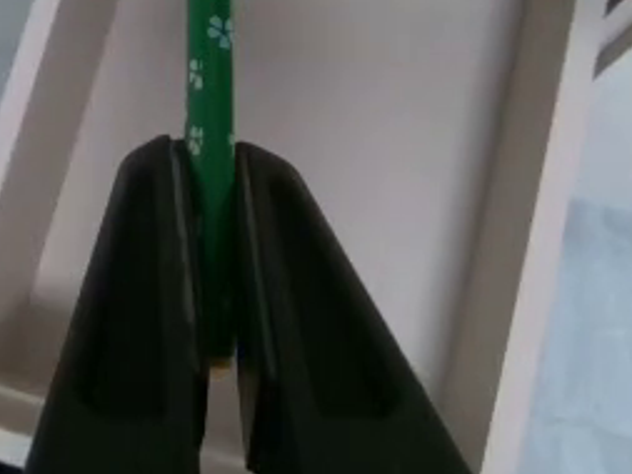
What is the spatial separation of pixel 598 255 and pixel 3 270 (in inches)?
27.08

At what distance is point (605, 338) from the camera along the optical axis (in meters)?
0.990

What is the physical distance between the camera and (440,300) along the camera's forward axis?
2.112 ft

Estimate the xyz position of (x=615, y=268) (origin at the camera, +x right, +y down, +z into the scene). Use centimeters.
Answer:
(32.4, 3.3, 99.5)

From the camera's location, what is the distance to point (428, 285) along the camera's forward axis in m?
0.644

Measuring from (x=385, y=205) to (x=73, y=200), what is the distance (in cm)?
24.4

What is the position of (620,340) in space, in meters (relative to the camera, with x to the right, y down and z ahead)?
(0.326, 0.112, 0.990)

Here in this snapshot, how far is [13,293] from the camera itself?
1.914ft

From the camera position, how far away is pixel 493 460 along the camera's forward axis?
0.493 meters

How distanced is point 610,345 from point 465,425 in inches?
19.43

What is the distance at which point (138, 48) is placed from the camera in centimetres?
64.2

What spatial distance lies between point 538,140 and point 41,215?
351mm

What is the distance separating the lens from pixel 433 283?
0.645 m

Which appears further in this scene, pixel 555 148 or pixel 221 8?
pixel 555 148

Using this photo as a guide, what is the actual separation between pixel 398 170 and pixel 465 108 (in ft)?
0.229

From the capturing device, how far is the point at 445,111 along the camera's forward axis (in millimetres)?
654

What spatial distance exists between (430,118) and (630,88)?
15.7cm

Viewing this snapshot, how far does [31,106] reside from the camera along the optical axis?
51.1cm

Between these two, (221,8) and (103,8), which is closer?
(221,8)

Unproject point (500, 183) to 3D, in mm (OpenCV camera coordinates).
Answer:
(124, -38, 603)
